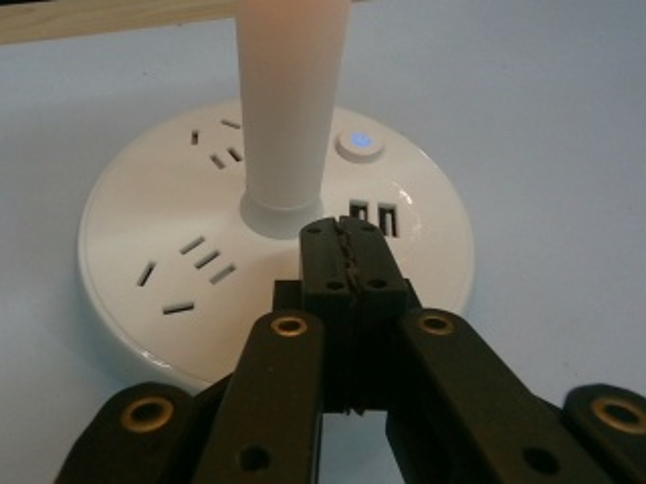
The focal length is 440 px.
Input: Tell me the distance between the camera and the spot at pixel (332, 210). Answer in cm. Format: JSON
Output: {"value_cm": 13.2}
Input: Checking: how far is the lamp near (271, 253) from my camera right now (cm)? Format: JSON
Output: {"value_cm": 12.1}
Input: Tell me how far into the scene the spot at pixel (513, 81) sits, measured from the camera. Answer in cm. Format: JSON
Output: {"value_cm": 24.4}
